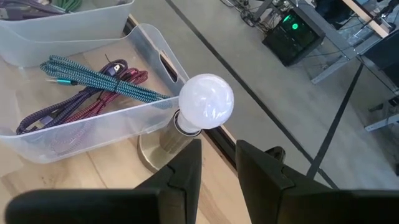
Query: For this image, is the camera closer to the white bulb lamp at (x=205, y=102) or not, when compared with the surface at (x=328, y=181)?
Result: yes
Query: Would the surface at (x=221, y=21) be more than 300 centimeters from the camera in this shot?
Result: no
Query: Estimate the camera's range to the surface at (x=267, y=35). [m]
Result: I'd estimate 2.641 meters.
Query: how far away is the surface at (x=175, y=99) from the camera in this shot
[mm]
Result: The surface at (x=175, y=99) sits about 235 millimeters away.
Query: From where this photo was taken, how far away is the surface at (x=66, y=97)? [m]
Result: About 0.276 meters.
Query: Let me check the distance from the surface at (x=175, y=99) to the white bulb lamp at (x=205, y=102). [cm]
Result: About 5.1 centimeters, straight-line.
